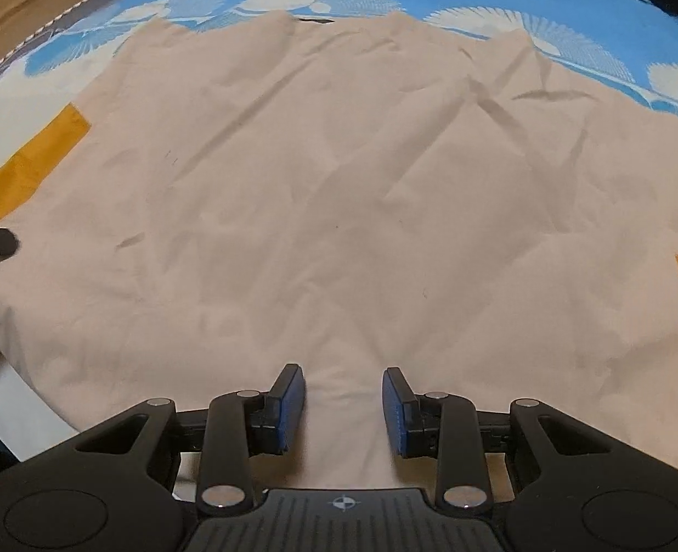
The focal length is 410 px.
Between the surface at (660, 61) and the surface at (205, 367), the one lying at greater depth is the surface at (660, 61).
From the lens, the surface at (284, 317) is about 17.0 cm away.
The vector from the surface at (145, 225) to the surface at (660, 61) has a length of 67.6 cm.
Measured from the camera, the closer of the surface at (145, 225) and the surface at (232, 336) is the surface at (232, 336).
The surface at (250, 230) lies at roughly 19.3 cm from the camera.
